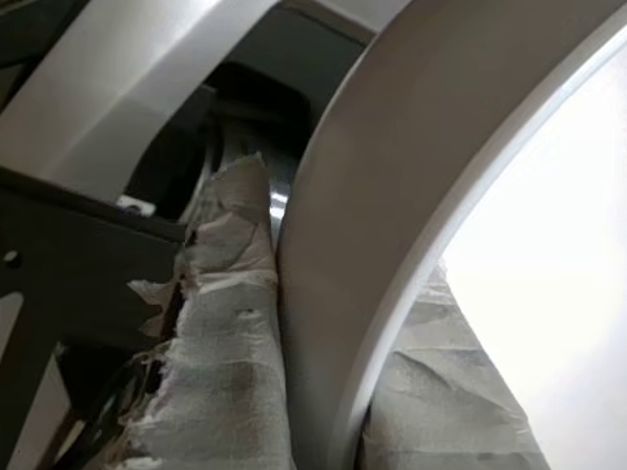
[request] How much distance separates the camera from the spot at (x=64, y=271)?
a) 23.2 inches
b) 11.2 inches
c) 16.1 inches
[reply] b) 11.2 inches
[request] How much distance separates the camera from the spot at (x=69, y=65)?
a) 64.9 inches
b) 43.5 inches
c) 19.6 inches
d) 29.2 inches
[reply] c) 19.6 inches
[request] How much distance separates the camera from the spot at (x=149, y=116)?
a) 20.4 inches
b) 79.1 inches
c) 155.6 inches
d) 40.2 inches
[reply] a) 20.4 inches
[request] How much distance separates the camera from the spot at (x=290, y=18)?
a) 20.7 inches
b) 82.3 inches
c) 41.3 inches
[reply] a) 20.7 inches
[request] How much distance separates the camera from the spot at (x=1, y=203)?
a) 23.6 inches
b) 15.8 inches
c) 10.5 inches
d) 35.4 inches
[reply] c) 10.5 inches
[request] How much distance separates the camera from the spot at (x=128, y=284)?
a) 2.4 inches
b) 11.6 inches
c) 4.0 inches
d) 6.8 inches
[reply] b) 11.6 inches
